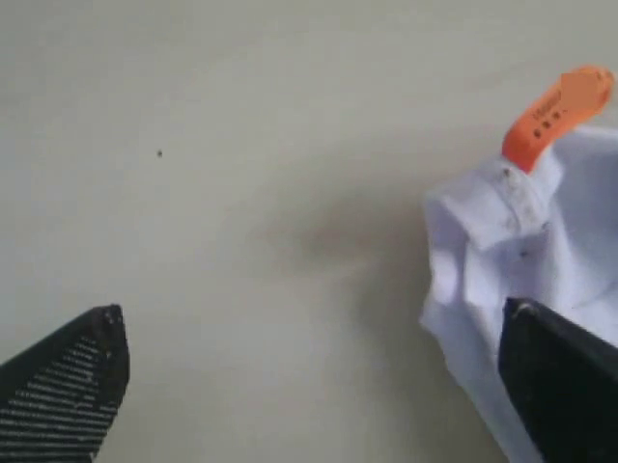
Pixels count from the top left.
The spot at pixel (605, 363) lies at roughly 8.4 cm from the camera.
Looking through the camera, the spot at pixel (210, 316) is about 23.9 cm away.
Comparing how far the spot at pixel (604, 57) and the spot at pixel (235, 84) are from the camera, the farther is the spot at pixel (235, 84).
From the camera's viewpoint, the farther of the spot at pixel (246, 66) and the spot at pixel (207, 385) is the spot at pixel (246, 66).
In camera coordinates, the spot at pixel (371, 117) has a depth of 24.1 cm.
